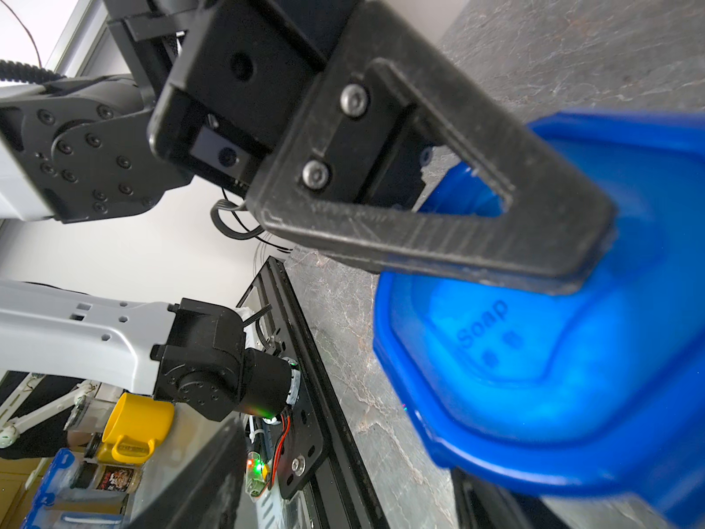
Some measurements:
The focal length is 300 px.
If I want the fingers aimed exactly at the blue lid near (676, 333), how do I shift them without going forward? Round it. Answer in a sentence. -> In the wrist camera view, aligning the jaws with the blue lid near (676, 333) takes a move of 5 cm right and 6 cm up.
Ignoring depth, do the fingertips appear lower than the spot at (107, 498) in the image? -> No.
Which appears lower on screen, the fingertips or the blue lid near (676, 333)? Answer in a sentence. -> The fingertips are lower in the 2D image.
